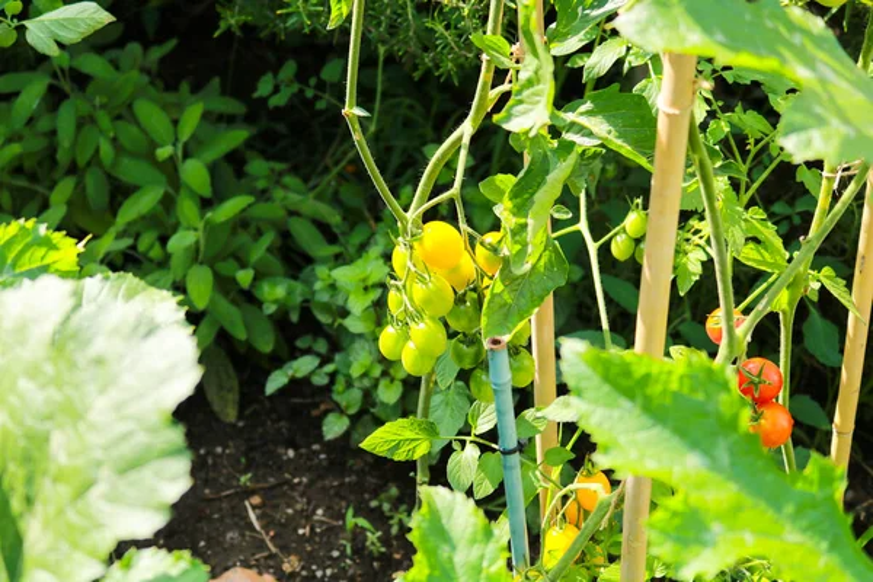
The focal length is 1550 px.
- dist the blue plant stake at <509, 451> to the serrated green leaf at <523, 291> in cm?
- 15.9 centimetres
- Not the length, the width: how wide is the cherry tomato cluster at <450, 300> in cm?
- 10.3 centimetres
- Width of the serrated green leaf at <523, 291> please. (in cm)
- 3.7 centimetres
